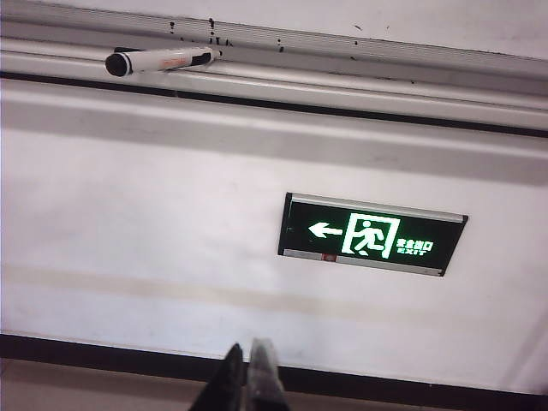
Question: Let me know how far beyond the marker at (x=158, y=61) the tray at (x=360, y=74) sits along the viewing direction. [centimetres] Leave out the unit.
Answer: 7.2

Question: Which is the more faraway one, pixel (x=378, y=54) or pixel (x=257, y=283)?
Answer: pixel (x=257, y=283)

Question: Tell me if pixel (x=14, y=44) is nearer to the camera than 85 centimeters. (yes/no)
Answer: yes

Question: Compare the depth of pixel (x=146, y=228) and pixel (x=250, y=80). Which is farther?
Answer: pixel (x=146, y=228)

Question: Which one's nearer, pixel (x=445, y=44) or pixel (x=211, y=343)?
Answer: pixel (x=445, y=44)

